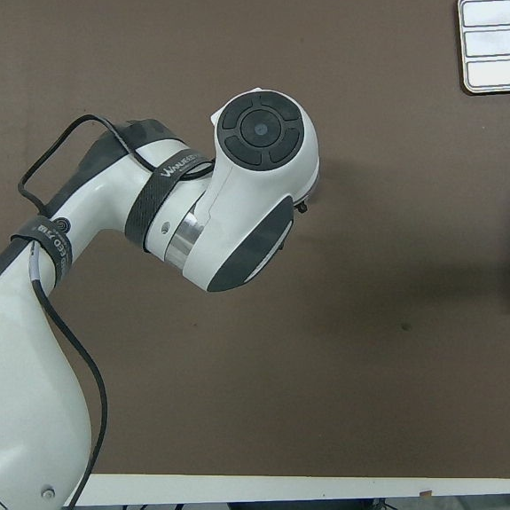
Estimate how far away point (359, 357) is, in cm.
83.3
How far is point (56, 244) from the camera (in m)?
0.456
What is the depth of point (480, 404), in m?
0.828
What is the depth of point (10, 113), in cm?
85.2
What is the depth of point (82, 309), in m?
0.839
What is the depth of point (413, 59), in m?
0.876
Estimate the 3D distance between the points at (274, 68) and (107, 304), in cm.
40.5
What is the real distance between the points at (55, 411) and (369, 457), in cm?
55.2
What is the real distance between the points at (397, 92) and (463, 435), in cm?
47.9
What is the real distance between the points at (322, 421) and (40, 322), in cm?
50.6
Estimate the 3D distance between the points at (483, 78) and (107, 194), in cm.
58.7
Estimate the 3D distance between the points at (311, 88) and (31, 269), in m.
0.520
